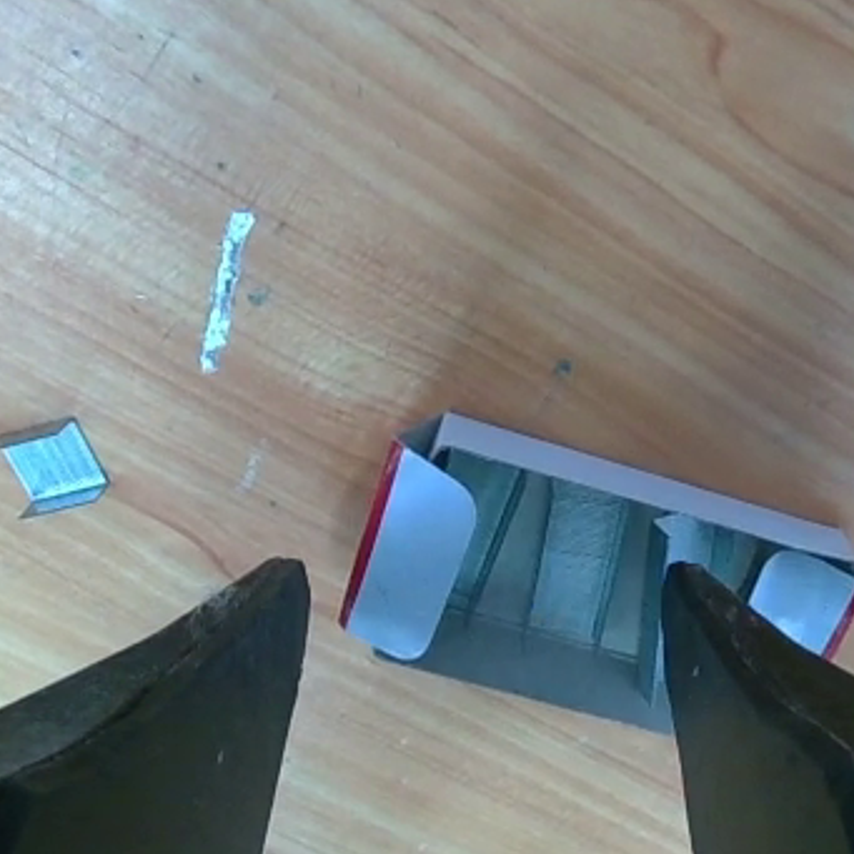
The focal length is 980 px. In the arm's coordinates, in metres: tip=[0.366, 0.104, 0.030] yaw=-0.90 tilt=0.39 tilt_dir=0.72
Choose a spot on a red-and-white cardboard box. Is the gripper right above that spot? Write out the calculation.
Red-and-white cardboard box: at (517, 552)
Where the gripper would land: (485, 547)
Error right in the picture ≈ 0.005 m
Error up in the picture ≈ 0.000 m
Picture right, in the arm's axes = (cos(yaw), sin(yaw)) = (cos(-0.90), sin(-0.90)) = (0.622, -0.783)
Picture up, in the arm's axes = (-sin(yaw), cos(yaw)) = (0.783, 0.622)
Move = error right * picture right + error up * picture up = 0.005 * (0.622, -0.783) + 0.000 * (0.783, 0.622) = (0.003, -0.004) m
Target = tip + move = (0.366, 0.104) + (0.003, -0.004) = (0.369, 0.100) m
Length of the move = sqrt(0.003^2 + (-0.004)^2) = 0.005 m
Lined up (within 0.02 m)? 0.005 < 0.02, so yes
